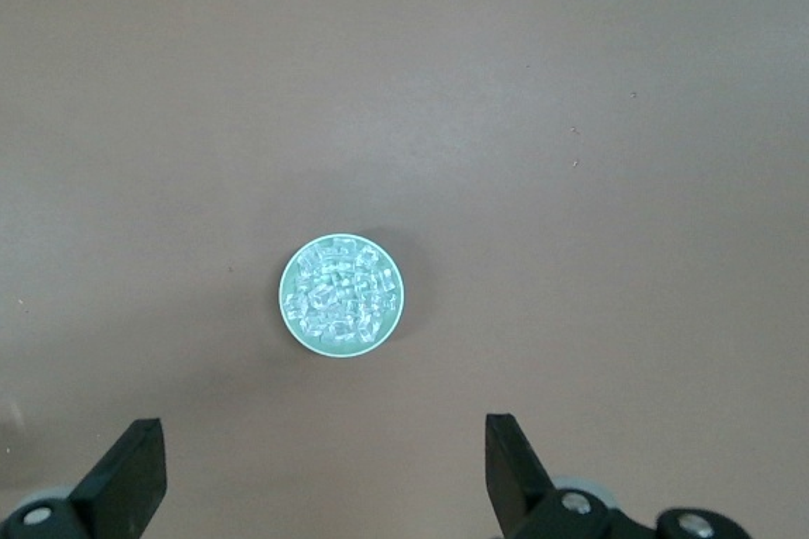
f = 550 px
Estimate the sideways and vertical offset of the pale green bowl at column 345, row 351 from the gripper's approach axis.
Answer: left 0.3 cm; down 12.6 cm
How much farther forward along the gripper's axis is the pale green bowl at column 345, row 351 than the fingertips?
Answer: approximately 42.4 cm
